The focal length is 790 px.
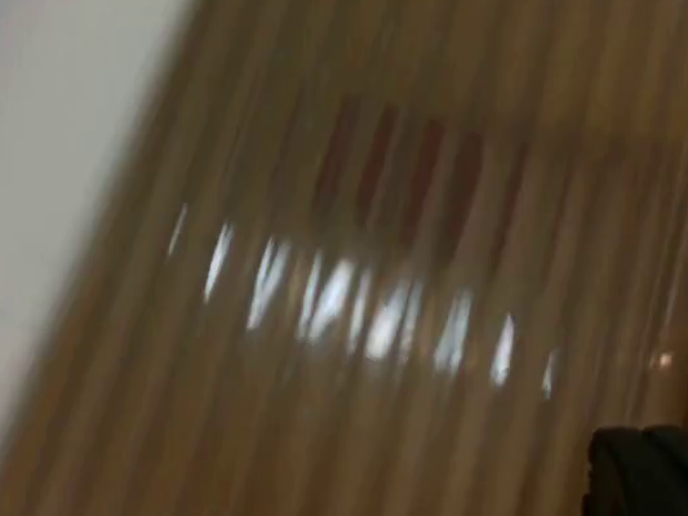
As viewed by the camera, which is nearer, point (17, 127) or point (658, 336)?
point (658, 336)

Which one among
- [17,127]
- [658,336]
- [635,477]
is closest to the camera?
[635,477]

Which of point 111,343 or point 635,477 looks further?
point 111,343

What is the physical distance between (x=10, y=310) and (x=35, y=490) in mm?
91

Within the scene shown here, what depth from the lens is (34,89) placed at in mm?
435

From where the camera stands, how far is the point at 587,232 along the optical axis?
1.143 feet

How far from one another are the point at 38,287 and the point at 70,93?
0.108m

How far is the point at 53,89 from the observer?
0.431 m

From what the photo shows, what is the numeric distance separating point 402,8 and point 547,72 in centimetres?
8.4

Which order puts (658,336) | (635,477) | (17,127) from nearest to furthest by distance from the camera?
(635,477) → (658,336) → (17,127)

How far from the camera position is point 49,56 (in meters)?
0.439

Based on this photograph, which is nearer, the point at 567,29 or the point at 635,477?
the point at 635,477

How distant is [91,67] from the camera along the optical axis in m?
0.429

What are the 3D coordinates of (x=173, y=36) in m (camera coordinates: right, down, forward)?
(-0.090, -0.117, 0.421)

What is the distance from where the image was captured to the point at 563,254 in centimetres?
35.0

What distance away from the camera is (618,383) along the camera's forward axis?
32.7 cm

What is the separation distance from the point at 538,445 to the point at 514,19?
20.2 cm

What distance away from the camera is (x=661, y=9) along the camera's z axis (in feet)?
1.206

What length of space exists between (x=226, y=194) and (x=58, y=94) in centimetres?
11.6

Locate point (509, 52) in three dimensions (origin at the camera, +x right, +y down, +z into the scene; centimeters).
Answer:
(7.9, -9.9, 38.5)

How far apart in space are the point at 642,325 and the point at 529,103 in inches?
4.57

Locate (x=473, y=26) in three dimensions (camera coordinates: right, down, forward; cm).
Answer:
(6.4, -11.4, 39.6)

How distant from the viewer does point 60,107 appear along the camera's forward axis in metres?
0.425
